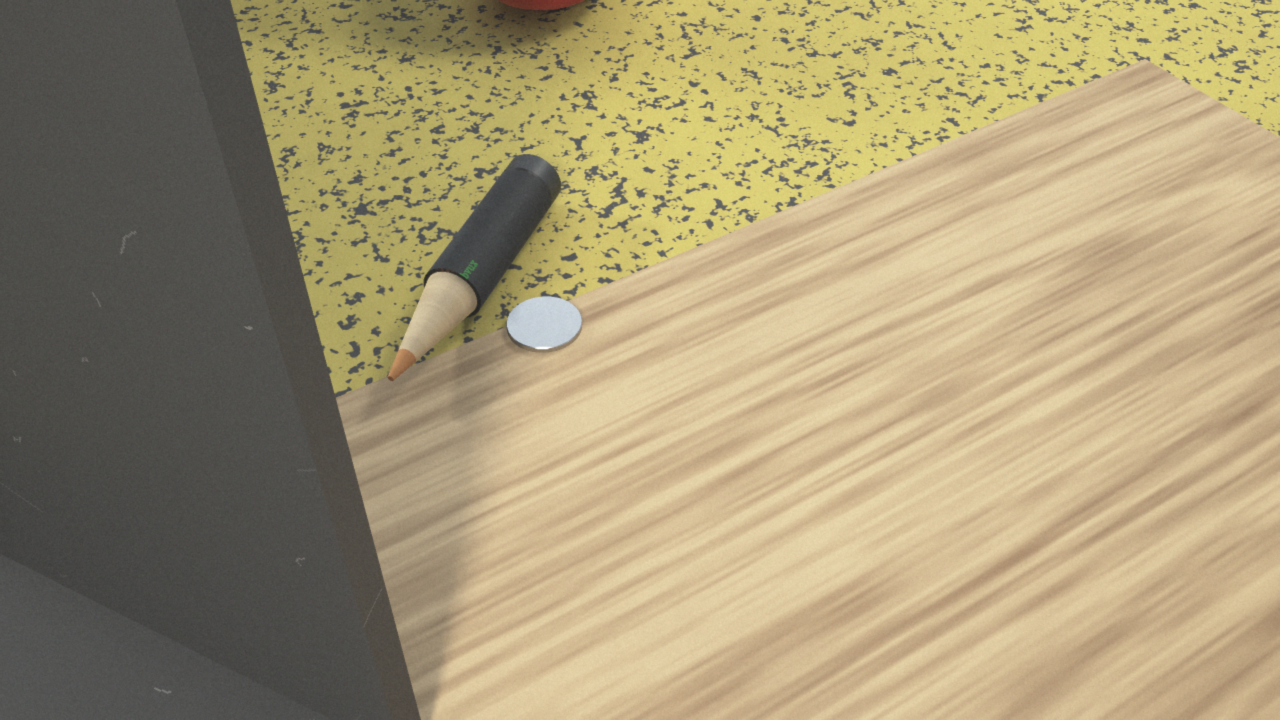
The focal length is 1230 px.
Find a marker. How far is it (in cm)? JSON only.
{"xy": [479, 254], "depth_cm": 34.9}
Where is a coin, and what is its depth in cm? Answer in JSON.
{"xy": [544, 324], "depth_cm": 35.0}
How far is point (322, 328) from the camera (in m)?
0.353
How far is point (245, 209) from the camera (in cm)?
15.2
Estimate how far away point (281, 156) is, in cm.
41.2
